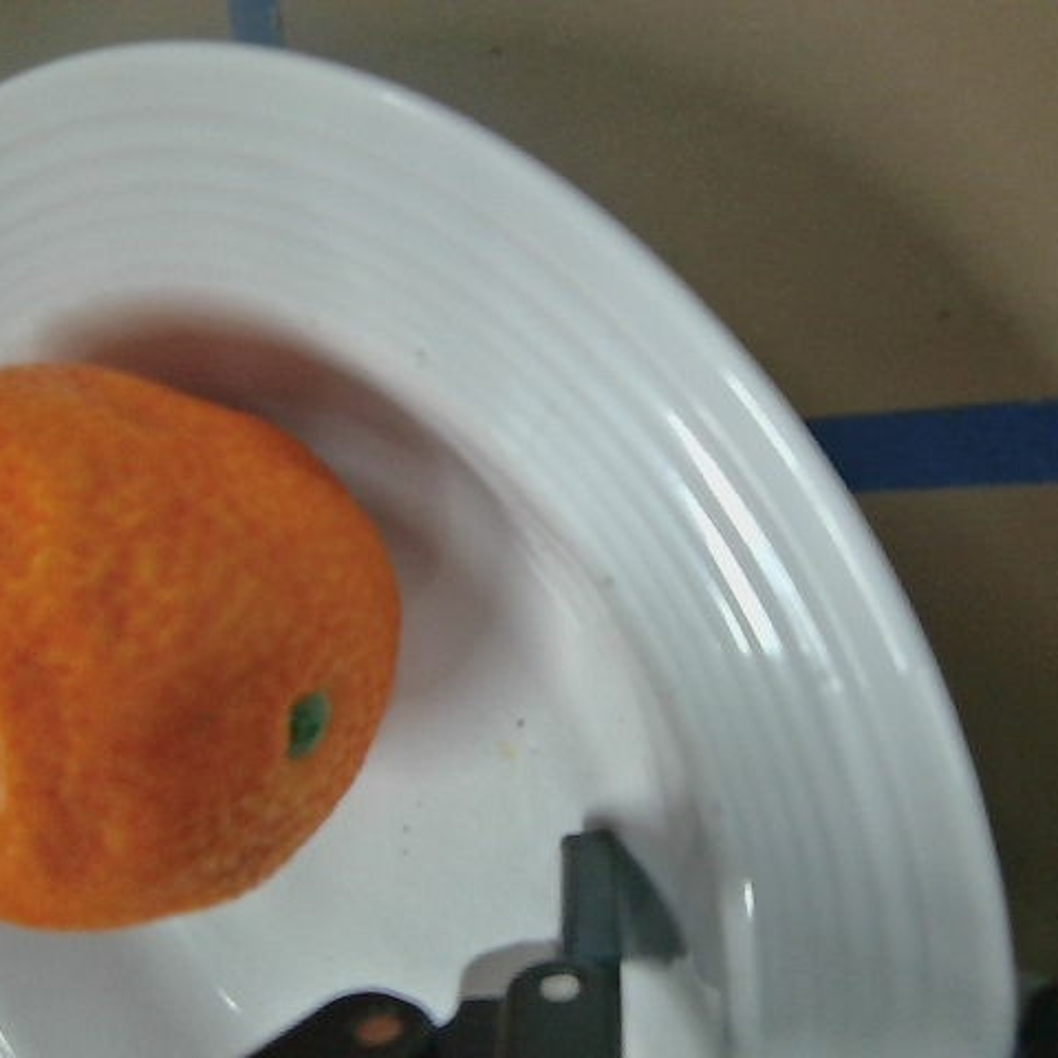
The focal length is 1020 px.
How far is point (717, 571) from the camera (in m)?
0.106
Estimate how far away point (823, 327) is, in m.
0.128
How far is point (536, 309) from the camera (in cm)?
11.0
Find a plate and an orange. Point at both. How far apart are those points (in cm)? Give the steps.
Plate: pixel (664, 644), depth ≈ 11.2 cm
Orange: pixel (135, 596), depth ≈ 10.6 cm
Gap in the image plane ≈ 5.6 cm
Depth gap = 11.2 − 10.6 = 0.6 cm
Distance = √(gap in the image plane² + depth gap²) = √(5.6² + 0.6²) = 5.6 cm
